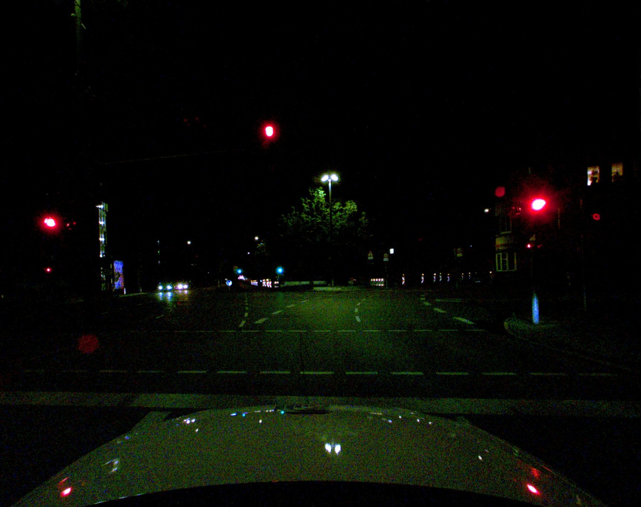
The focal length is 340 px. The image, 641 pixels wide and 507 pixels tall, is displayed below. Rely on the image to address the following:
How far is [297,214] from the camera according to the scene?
42.4 m

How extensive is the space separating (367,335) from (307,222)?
32.8 meters

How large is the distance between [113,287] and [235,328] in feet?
107

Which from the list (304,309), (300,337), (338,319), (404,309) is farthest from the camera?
(304,309)

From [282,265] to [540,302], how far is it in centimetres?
4362

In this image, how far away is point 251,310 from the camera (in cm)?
1558

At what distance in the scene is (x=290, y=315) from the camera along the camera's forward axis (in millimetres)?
13401

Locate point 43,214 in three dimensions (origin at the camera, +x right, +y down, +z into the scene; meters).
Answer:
(-48.64, -6.81, 56.45)

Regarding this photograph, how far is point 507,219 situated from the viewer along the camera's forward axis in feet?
98.1

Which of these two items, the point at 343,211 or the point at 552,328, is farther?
the point at 343,211

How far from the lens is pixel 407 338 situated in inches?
321

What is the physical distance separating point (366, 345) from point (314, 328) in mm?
2756

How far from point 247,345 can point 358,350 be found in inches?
98.0

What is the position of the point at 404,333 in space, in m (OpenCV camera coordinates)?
(2.20, 2.09, 9.07)

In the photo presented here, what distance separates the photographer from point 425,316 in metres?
12.2

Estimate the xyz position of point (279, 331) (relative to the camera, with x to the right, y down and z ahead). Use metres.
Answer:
(-1.19, 2.18, 9.37)

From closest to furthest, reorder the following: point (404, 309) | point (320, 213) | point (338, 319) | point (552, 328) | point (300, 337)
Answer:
1. point (300, 337)
2. point (552, 328)
3. point (338, 319)
4. point (404, 309)
5. point (320, 213)

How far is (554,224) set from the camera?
375 inches

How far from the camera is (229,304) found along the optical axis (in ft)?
64.4

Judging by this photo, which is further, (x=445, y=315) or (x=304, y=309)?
(x=304, y=309)

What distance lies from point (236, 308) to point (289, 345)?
10175 mm

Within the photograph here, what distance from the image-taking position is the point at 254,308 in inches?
668

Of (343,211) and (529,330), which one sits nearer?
(529,330)
